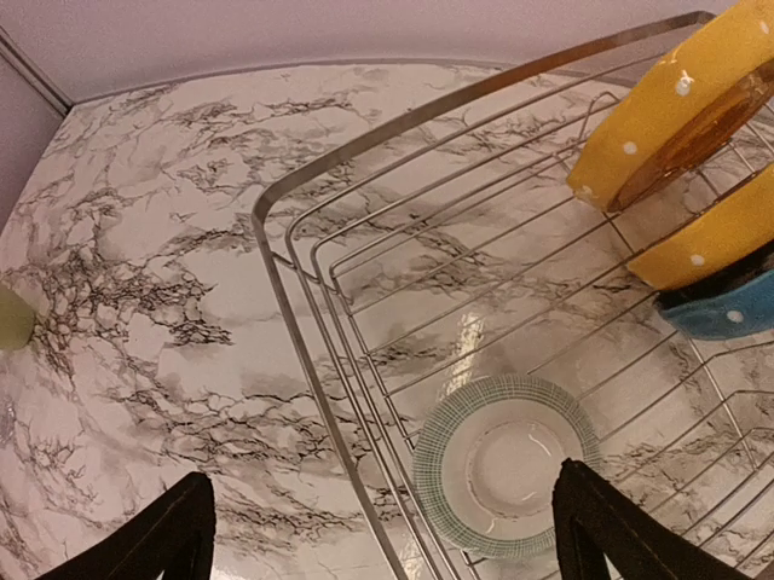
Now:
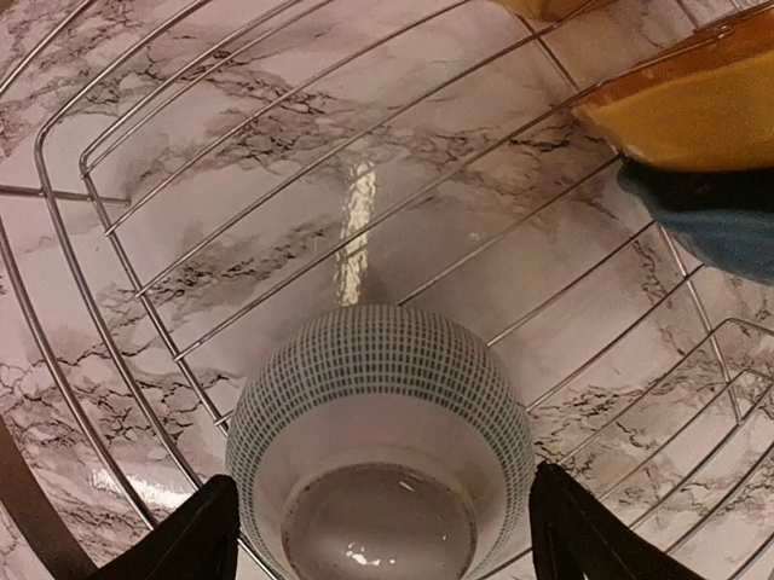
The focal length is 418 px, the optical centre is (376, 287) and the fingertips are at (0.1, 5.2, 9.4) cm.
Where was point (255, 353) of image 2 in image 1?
[428, 404]
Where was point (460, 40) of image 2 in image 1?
[566, 223]
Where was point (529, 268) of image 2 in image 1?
[601, 360]
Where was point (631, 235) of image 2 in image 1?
[665, 337]
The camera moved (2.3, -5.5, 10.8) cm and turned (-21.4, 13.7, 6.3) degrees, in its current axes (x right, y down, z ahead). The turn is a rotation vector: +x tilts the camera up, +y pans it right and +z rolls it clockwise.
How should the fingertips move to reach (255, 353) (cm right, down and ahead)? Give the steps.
Same point in image 1: (428, 404)
Lens distortion: small
Corrected for the turn = (428, 404) rotated by (21.4, -13.7, -6.3) degrees = (330, 244)
Parallax in y = 244 - 353 = -109 px
Pixels from centre = 244 - 287 = -43 px
Depth = (focal length * move down - pixels from centre * move ahead) / parallax = (418 * (-5.5) - (-43) * 10.8) / (-109) = (-2299 - (-464.4)) / (-109) = -1834.6 / (-109) = 16.8 cm
Right of the camera ~ -5.1 cm
Down from the camera ~ 2.8 cm
Offset = (right, down, depth) - fingertips = (-5.1, 2.8, 16.8) - (0.1, 5.2, 9.4) = (-5.2, -2.4, 7.4) cm
Would the fingertips close on that exact spot? no
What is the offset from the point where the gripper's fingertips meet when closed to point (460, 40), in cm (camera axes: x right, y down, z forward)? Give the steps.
Same point in image 1: (566, 223)
Lens distortion: too large to triangulate
Depth by eye ~ 17.1 cm
Right of the camera ~ 3.9 cm
Down from the camera ~ -11.6 cm
Offset = (right, down, depth) - fingertips = (3.9, -11.6, 17.1) - (0.1, 5.2, 9.4) = (3.8, -16.8, 7.7) cm
Would the fingertips close on that exact spot? no
